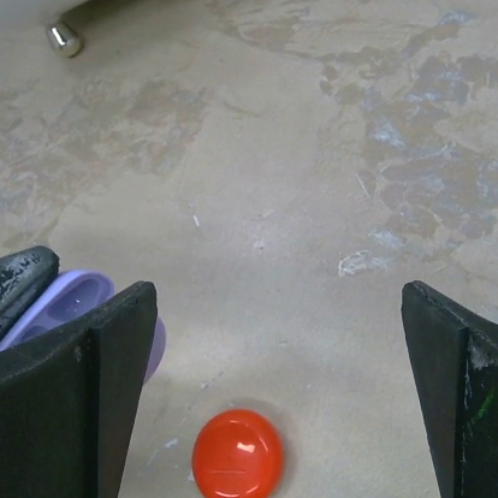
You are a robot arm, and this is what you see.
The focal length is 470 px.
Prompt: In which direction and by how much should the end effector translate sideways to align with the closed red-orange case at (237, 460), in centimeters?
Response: 2.2 left

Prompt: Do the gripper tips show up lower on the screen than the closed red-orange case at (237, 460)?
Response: no

